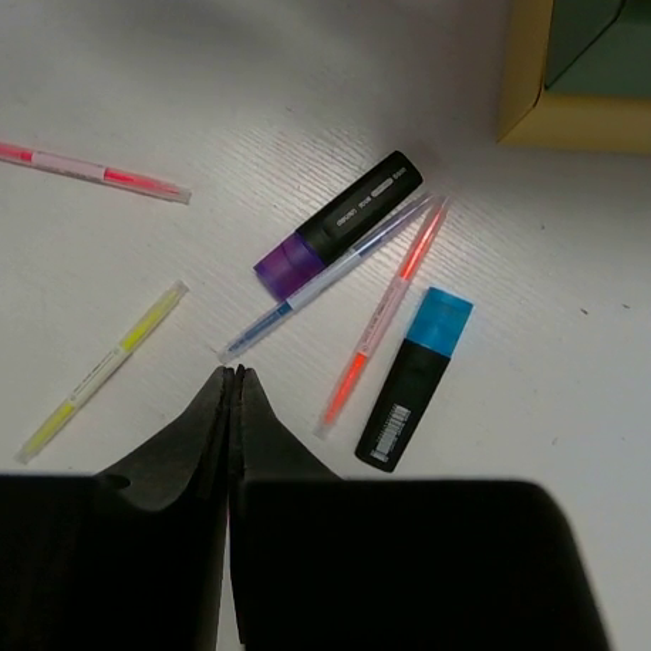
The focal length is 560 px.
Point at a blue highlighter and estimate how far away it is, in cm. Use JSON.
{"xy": [415, 378], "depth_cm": 30.6}
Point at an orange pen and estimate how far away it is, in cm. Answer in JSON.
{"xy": [380, 317], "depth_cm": 31.4}
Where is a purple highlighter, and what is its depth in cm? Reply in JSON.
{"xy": [343, 238], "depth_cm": 31.0}
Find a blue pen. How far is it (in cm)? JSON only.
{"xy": [323, 283], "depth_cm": 31.9}
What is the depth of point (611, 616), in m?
0.31
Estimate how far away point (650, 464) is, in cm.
30.2
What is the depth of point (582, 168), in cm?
30.5
